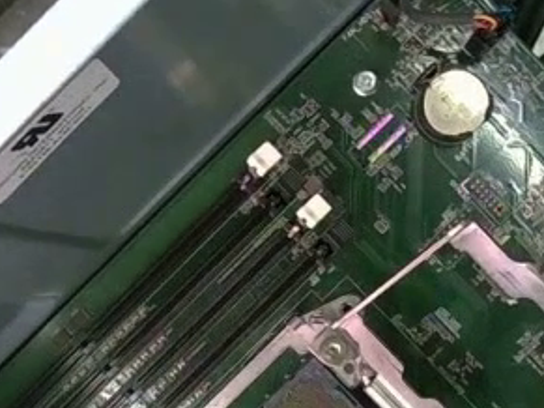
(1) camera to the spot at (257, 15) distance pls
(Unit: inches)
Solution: 6.5 inches.
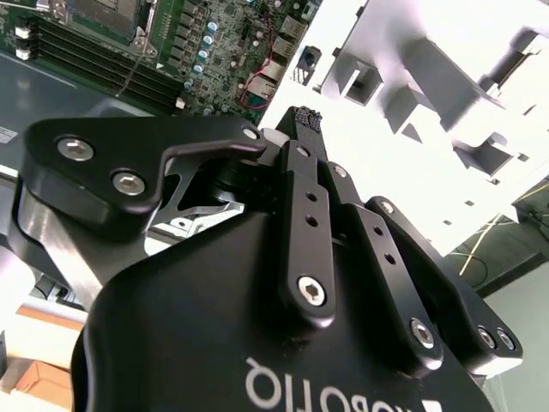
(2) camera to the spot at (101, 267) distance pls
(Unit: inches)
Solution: 2.8 inches.
